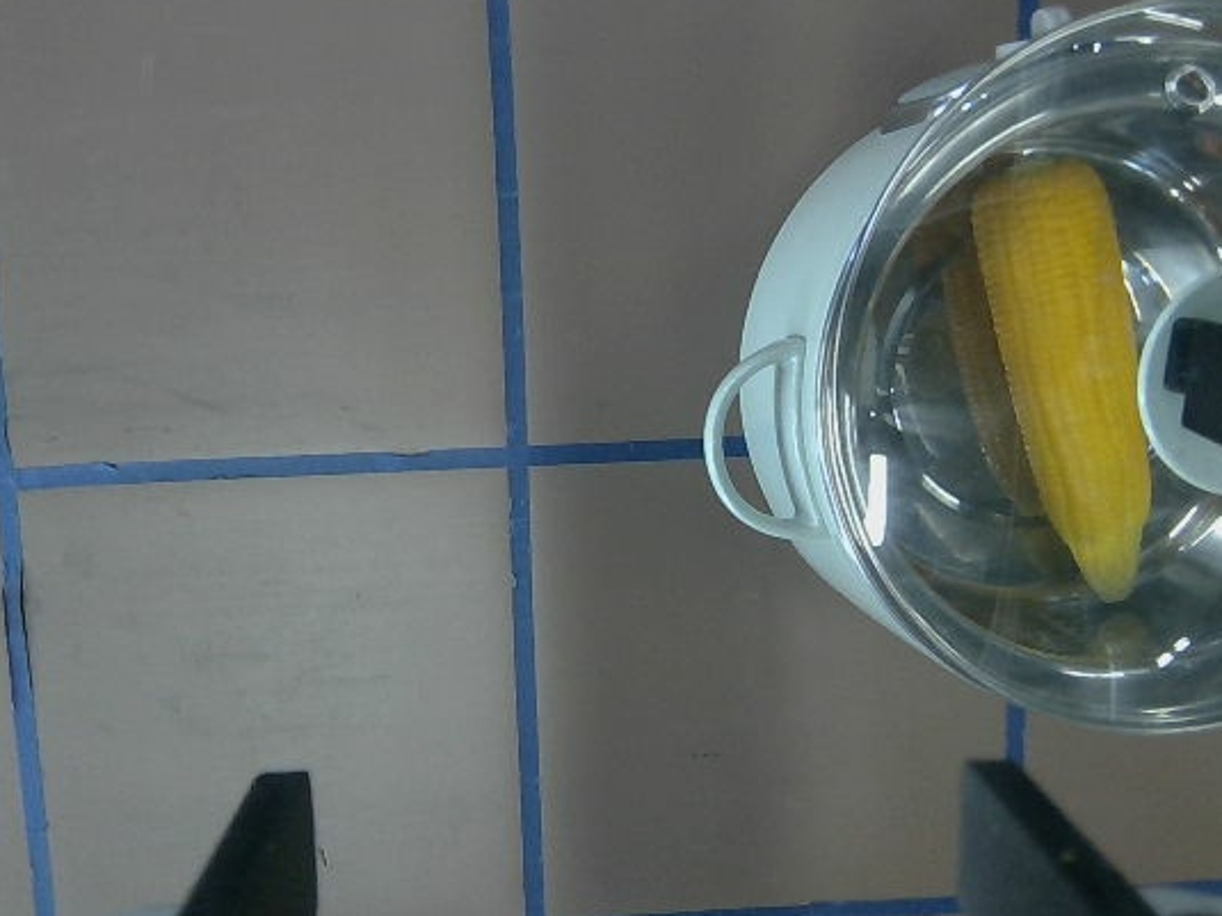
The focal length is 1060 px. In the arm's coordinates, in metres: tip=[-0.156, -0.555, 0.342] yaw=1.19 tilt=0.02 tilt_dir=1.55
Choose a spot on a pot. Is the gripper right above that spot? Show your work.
Pot: pixel (757, 442)
Going straight down, the gripper lands at: (559, 460)
Gap right in the picture ~ 0.079 m
Gap up in the picture ~ 0.016 m
Picture right, in the arm's axes = (cos(yaw), sin(yaw)) = (cos(1.19), sin(1.19)) = (0.372, 0.928)
Picture up, in the arm's axes = (-sin(yaw), cos(yaw)) = (-0.928, 0.372)
Move = gap right * picture right + gap up * picture up = 0.079 * (0.372, 0.928) + 0.016 * (-0.928, 0.372) = (0.015, 0.079) m
Target = tip + move = (-0.156, -0.555) + (0.015, 0.079) = (-0.141, -0.476) m
Length of the move = sqrt(0.015**2 + 0.079**2) = 0.080 m
Lined up (within 0.02 m)? 0.080 >= 0.02, so no
